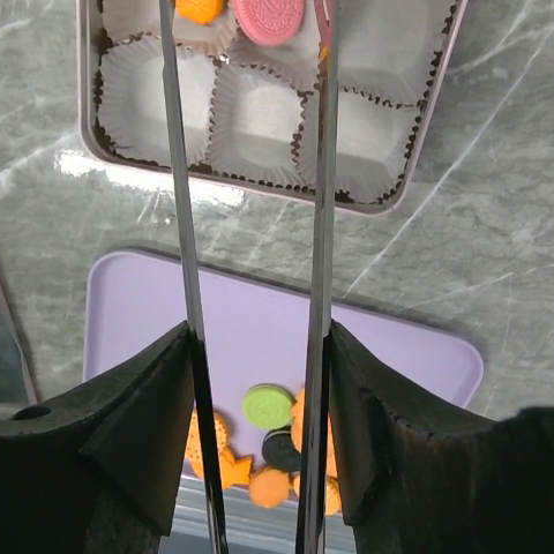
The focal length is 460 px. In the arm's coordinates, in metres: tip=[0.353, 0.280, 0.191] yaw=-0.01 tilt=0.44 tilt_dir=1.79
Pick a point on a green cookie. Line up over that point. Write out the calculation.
Green cookie: pixel (266, 404)
Spot straight below the gripper: (299, 191)
Offset right in the picture ≈ -0.024 m
Offset up in the picture ≈ -0.180 m
Picture right, in the arm's axes = (cos(yaw), sin(yaw)) = (cos(-0.01), sin(-0.01)) = (1.000, -0.010)
Picture up, in the arm's axes = (-sin(yaw), cos(yaw)) = (0.010, 1.000)
Move = offset right · picture right + offset up · picture up = -0.024 · (1.000, -0.010) + (-0.180) · (0.010, 1.000) = (-0.026, -0.180) m
Target = tip + move = (0.353, 0.280) + (-0.026, -0.180) = (0.327, 0.100) m
Distance to move = √((-0.026)² + (-0.180)²) = 0.182 m
Lined up before moving (within 0.02 m)? 0.182 ≥ 0.02, so no
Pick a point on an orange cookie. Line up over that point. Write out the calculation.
Orange cookie: pixel (269, 489)
Spot straight below the gripper: (299, 191)
Offset right in the picture ≈ -0.021 m
Offset up in the picture ≈ -0.273 m
Picture right, in the arm's axes = (cos(yaw), sin(yaw)) = (cos(-0.01), sin(-0.01)) = (1.000, -0.010)
Picture up, in the arm's axes = (-sin(yaw), cos(yaw)) = (0.010, 1.000)
Move = offset right · picture right + offset up · picture up = -0.021 · (1.000, -0.010) + (-0.273) · (0.010, 1.000) = (-0.024, -0.273) m
Target = tip + move = (0.353, 0.280) + (-0.024, -0.273) = (0.329, 0.007) m
Distance to move = √((-0.024)² + (-0.273)²) = 0.274 m
Lined up before moving (within 0.02 m)? 0.274 ≥ 0.02, so no
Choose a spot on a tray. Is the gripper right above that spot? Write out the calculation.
Tray: pixel (135, 302)
Spot straight below the gripper: (299, 191)
Offset right in the picture ≈ -0.126 m
Offset up in the picture ≈ -0.091 m
Picture right, in the arm's axes = (cos(yaw), sin(yaw)) = (cos(-0.01), sin(-0.01)) = (1.000, -0.010)
Picture up, in the arm's axes = (-sin(yaw), cos(yaw)) = (0.010, 1.000)
Move = offset right · picture right + offset up · picture up = -0.126 · (1.000, -0.010) + (-0.091) · (0.010, 1.000) = (-0.127, -0.090) m
Target = tip + move = (0.353, 0.280) + (-0.127, -0.090) = (0.226, 0.190) m
Distance to move = √((-0.127)² + (-0.090)²) = 0.156 m
Lined up (within 0.02 m)? 0.156 ≥ 0.02, so no
